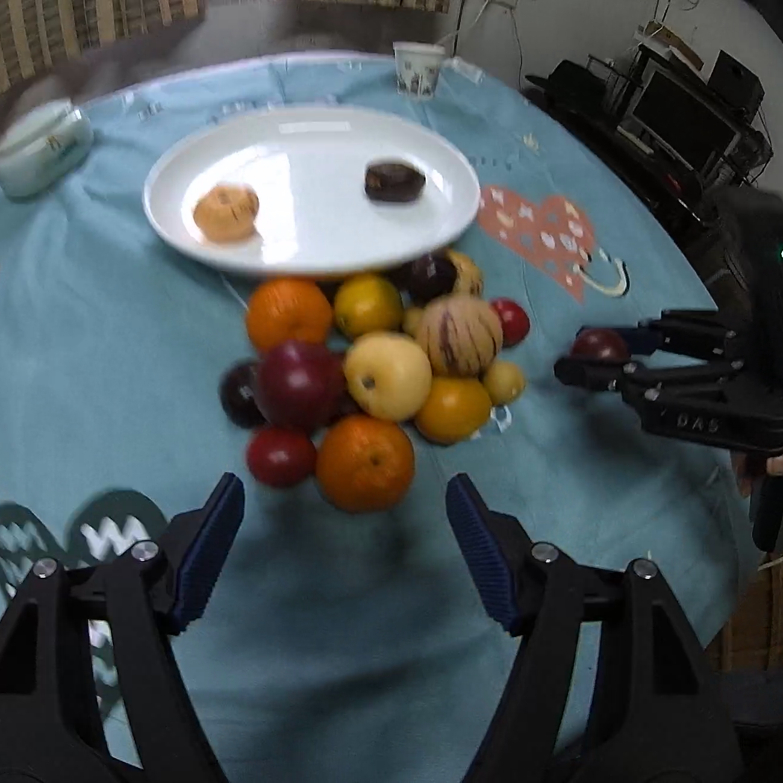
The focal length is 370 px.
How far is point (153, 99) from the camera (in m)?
0.369
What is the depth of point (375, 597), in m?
0.151
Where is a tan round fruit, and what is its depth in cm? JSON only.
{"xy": [459, 332], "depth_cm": 15.2}
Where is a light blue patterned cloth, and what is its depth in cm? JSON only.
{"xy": [345, 653], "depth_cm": 13.6}
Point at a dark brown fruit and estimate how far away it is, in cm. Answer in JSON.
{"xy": [396, 183], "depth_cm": 24.2}
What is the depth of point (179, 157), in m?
0.252
